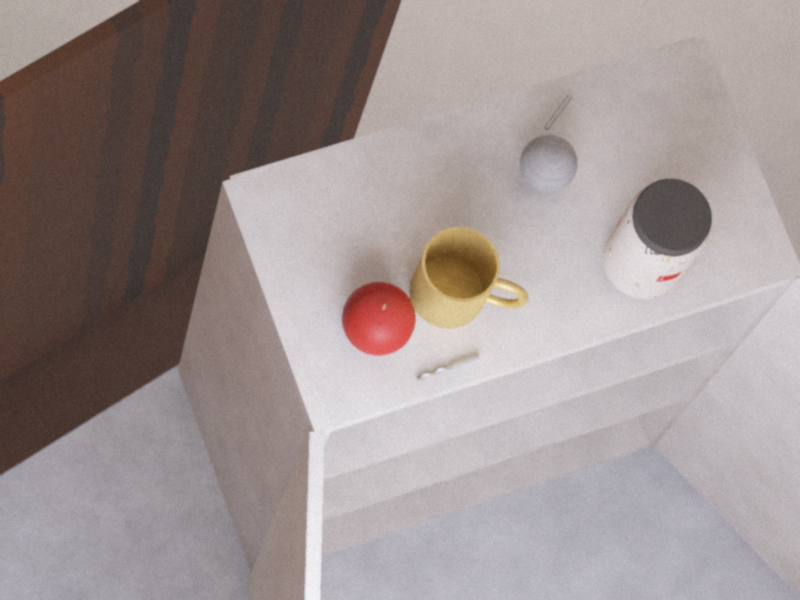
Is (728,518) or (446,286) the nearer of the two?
(446,286)

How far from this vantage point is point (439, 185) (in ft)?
9.58

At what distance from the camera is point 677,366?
334.9cm

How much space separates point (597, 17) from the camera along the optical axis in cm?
467.5

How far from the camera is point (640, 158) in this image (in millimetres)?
2959

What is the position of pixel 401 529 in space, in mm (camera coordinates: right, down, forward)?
(2, 268, 3482)

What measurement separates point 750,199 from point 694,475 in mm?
635

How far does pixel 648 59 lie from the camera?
2.99 metres

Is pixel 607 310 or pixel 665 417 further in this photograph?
pixel 665 417

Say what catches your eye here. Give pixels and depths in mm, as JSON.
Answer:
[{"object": "jar", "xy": [657, 238], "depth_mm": 2784}, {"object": "ball", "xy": [548, 163], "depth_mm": 2885}]

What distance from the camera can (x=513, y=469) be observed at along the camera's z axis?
3508 mm

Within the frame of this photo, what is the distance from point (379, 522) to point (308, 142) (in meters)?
0.94

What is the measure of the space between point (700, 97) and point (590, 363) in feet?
1.03

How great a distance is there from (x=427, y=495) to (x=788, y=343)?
58.8 centimetres

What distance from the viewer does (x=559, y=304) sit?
2.90 meters

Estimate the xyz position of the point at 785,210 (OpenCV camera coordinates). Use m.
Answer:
(0.597, -0.139, 4.619)

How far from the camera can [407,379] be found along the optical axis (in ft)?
9.37

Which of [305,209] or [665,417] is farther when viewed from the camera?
[665,417]
